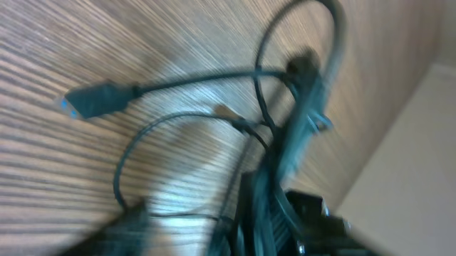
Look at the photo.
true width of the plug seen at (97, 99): 2.1 centimeters
